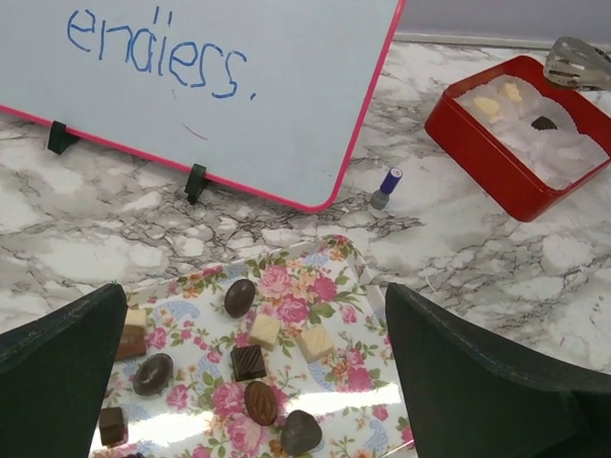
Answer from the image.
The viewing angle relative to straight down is 34 degrees.
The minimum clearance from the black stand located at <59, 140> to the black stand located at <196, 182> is 13.5cm.
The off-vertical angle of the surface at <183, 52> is 41 degrees.
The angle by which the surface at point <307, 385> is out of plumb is 89 degrees.
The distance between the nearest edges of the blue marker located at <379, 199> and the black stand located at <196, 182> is 18.0cm.
